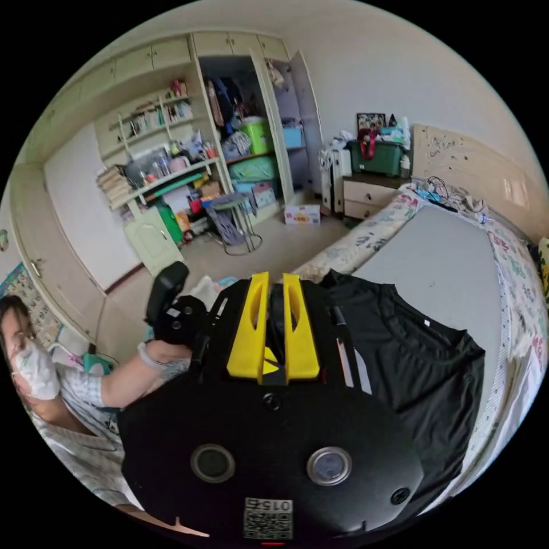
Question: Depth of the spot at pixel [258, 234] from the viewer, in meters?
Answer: Looks like 1.954 m.

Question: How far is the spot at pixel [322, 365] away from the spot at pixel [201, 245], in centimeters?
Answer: Roughly 236.7 cm.

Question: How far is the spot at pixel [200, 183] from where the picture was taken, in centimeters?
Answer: 175.6 cm.

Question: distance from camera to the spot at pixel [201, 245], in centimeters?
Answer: About 211.6 cm.

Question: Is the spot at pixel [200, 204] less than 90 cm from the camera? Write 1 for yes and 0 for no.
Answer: 0

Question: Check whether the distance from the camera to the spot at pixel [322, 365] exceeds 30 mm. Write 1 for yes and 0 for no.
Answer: 1

